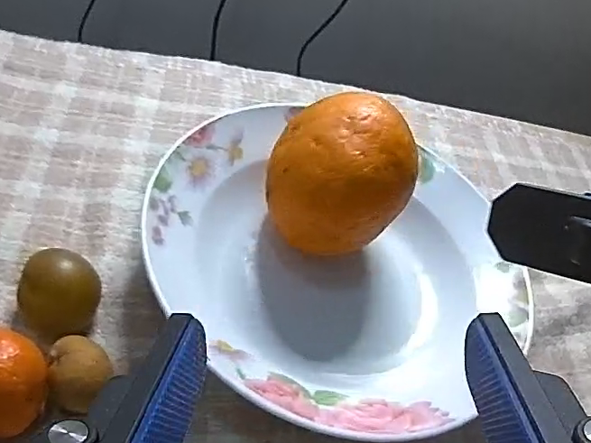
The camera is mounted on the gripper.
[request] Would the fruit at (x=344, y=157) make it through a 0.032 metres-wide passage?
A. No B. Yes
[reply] A. No
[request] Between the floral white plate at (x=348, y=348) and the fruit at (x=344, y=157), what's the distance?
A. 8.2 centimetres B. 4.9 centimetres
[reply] A. 8.2 centimetres
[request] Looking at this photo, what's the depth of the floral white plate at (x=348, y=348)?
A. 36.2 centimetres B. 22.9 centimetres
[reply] B. 22.9 centimetres
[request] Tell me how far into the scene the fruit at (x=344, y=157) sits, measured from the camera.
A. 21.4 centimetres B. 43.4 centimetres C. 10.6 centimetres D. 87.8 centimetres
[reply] A. 21.4 centimetres
